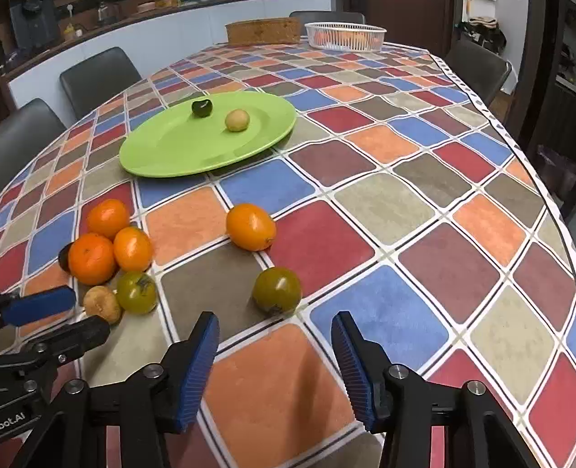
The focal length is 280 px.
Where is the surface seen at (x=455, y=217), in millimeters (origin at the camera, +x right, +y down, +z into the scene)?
(145, -15, 210)

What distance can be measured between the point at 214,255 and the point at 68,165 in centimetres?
34.9

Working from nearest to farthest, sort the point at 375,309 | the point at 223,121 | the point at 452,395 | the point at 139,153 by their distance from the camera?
the point at 452,395
the point at 375,309
the point at 139,153
the point at 223,121

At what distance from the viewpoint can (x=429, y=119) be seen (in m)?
0.344

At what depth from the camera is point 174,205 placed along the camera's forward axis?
0.235m

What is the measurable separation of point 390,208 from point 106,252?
22.3cm

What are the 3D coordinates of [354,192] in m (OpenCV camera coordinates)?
(0.057, -0.036, 0.234)

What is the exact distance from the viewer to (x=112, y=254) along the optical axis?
0.176m

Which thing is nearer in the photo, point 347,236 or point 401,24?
point 347,236

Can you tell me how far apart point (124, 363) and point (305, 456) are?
4.69 inches

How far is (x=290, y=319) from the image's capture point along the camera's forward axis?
0.160 meters

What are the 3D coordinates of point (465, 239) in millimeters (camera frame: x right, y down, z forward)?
(144, 3, 193)

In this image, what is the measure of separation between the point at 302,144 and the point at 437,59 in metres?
0.715

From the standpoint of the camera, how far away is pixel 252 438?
0.113 m

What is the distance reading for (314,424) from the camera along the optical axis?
0.117 meters

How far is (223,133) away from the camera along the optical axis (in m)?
0.315

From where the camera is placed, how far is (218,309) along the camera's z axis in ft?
0.542

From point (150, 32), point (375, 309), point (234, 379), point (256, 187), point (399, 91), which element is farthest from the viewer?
point (150, 32)

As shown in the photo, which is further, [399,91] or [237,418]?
[399,91]

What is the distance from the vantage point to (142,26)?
40.32 inches

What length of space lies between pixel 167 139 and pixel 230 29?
0.775 meters

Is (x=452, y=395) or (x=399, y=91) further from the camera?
(x=399, y=91)

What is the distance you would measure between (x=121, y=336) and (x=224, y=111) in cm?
31.8
